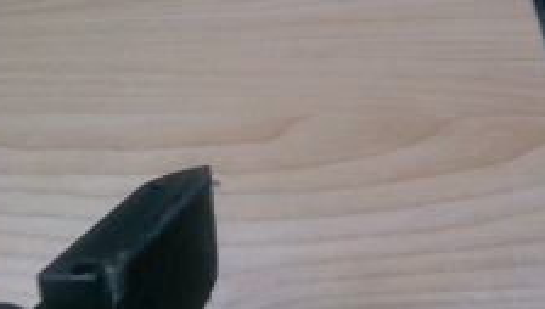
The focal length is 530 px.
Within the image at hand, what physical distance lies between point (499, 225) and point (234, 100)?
108mm

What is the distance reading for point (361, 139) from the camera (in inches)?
7.06

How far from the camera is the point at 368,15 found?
0.236 metres

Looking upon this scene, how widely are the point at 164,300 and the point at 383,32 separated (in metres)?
0.174

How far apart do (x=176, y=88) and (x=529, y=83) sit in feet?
0.445

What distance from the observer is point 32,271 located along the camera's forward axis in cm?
16.2

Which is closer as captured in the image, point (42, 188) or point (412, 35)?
point (42, 188)

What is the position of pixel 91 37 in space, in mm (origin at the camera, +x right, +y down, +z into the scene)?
(-79, -52, 256)

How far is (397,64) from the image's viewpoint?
20.7 cm

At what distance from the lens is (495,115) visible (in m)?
0.177

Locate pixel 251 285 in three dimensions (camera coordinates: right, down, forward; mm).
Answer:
(-5, 36, 145)

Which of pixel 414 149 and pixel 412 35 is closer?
pixel 414 149

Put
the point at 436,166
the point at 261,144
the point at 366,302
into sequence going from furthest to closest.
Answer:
the point at 261,144, the point at 436,166, the point at 366,302

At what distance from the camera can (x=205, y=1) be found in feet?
0.872

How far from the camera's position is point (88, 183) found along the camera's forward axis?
0.186 metres

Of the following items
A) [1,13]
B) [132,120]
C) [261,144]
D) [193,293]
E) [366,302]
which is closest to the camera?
[193,293]

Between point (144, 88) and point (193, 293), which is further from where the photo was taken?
point (144, 88)

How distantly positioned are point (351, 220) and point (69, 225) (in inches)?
3.39

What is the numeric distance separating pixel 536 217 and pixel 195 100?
12.9 centimetres

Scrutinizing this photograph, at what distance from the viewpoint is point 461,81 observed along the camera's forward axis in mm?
194

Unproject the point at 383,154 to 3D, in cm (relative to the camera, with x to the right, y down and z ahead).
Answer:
(3.7, 0.0, 17.3)

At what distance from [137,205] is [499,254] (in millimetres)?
100

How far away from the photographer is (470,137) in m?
0.172
